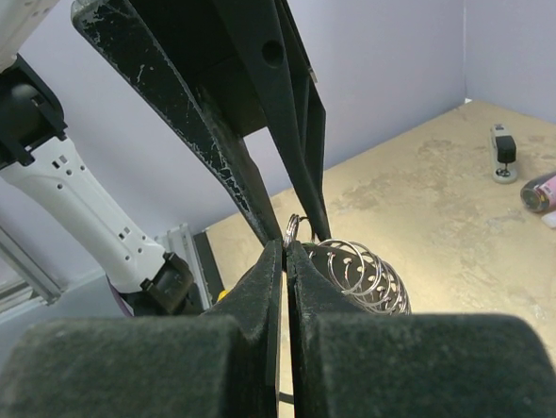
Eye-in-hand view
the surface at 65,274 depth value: 77.4 cm.
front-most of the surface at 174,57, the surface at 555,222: The surface at 174,57.
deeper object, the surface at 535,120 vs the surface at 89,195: The surface at 535,120.
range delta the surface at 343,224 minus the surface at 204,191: -12.1 cm.
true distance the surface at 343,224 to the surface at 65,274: 58.2 cm.
